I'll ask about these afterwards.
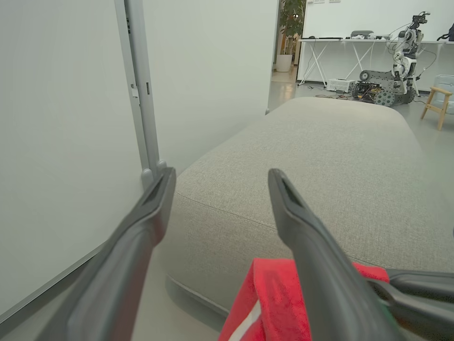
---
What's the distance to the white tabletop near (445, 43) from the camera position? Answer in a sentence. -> That's 265.5 cm.
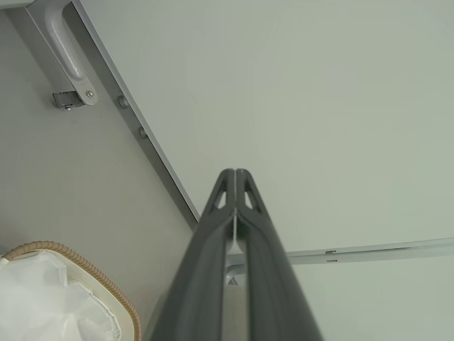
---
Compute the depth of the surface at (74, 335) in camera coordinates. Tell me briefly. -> Approximately 43.5 cm.
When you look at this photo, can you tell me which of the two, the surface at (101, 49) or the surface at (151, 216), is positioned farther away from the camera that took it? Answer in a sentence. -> The surface at (151, 216) is the farther one.
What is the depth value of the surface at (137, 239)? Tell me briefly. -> Roughly 68.9 cm from the viewpoint.
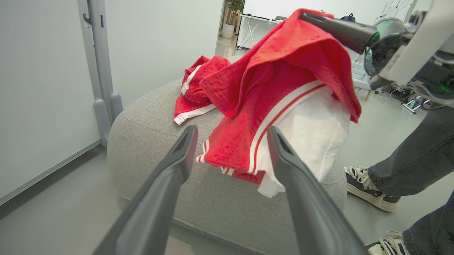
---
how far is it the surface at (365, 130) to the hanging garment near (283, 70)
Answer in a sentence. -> The distance is about 169.1 cm.
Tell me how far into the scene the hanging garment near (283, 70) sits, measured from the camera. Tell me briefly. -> Somewhere near 20.4 cm.
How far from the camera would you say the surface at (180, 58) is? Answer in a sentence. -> The camera is 98.1 cm from the surface at (180, 58).
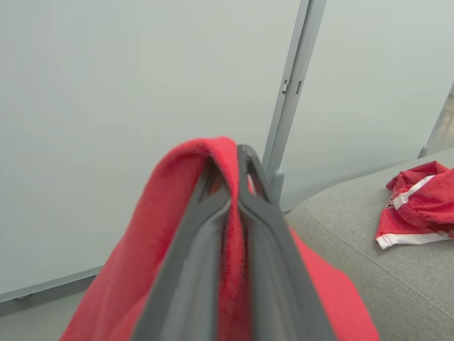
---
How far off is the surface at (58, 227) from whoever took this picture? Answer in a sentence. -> Its depth is about 59.7 cm.
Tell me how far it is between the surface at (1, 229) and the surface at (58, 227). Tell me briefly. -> Around 9.3 cm, point to point.
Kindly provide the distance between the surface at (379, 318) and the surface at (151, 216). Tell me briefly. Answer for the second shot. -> Just about 102.8 cm.
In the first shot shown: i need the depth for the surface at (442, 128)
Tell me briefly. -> About 199.3 cm from the camera.
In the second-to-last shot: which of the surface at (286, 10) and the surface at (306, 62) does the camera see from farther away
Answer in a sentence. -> That would be the surface at (286, 10).
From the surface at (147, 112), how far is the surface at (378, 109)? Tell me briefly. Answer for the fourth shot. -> About 83.0 cm.
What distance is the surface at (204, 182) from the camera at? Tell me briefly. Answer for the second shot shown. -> Around 77.1 cm.
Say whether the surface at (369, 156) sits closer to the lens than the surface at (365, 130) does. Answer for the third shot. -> yes
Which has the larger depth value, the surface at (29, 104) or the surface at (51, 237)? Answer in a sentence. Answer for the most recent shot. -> That would be the surface at (51, 237).
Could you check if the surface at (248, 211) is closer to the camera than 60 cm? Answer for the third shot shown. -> yes
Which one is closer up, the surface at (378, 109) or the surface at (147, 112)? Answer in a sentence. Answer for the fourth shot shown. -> The surface at (147, 112) is nearer the lens.
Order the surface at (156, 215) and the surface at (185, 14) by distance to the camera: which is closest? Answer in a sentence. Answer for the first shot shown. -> I'd say the surface at (156, 215).
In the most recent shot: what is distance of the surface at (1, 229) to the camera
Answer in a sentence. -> It's 53.4 cm away.
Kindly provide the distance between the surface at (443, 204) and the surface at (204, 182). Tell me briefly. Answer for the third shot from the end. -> approx 66.5 cm
